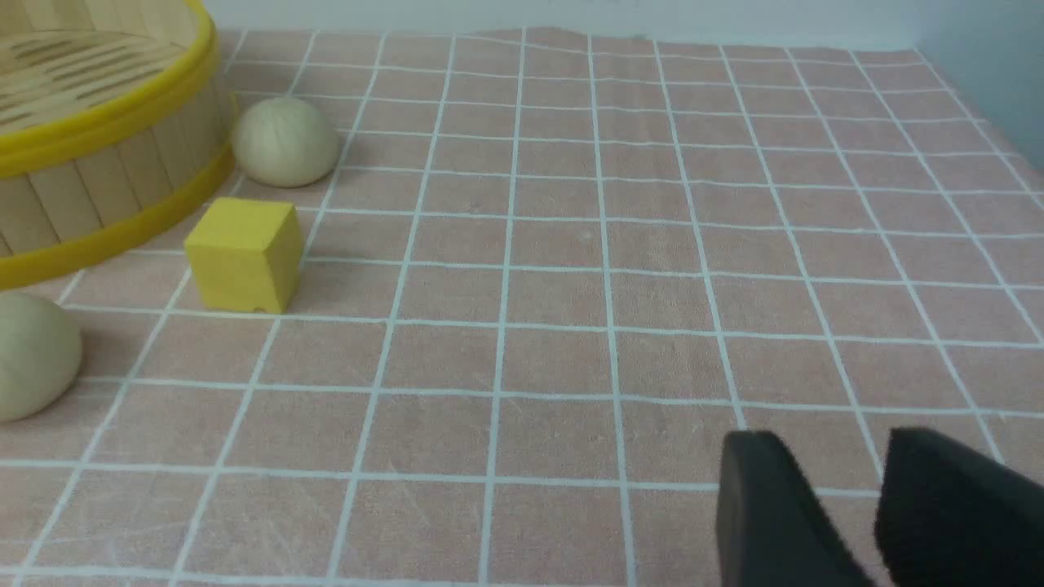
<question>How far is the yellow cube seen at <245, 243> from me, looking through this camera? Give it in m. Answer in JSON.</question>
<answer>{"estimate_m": 0.308}</answer>
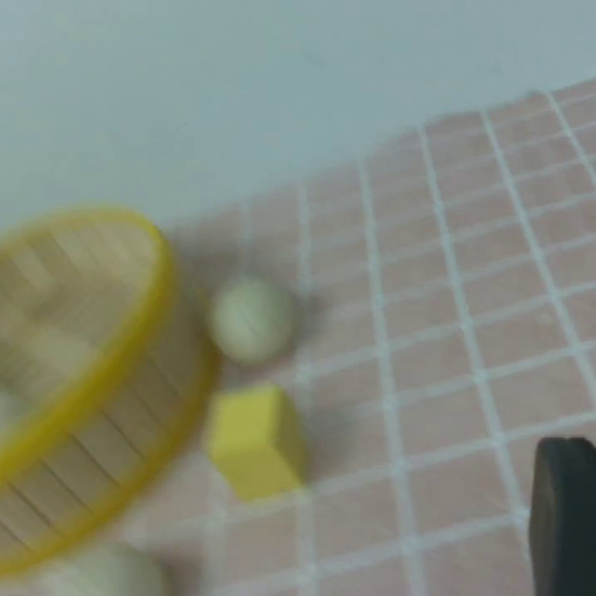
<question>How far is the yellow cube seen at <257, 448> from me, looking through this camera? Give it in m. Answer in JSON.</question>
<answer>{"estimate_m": 0.345}</answer>
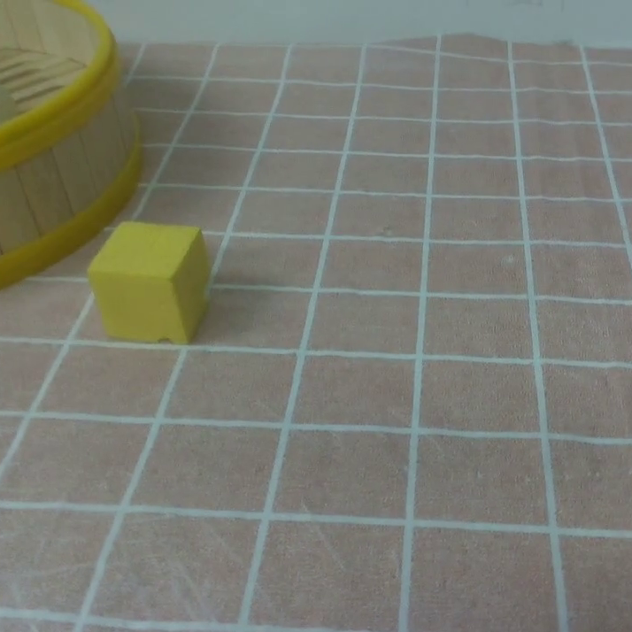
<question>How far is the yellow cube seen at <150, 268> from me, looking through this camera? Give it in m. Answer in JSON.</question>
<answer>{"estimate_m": 0.317}</answer>
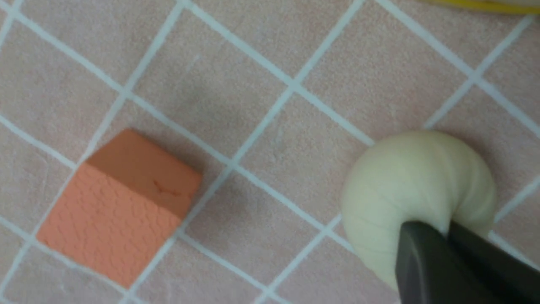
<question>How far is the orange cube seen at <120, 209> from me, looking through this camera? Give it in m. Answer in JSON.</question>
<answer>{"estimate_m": 0.123}</answer>
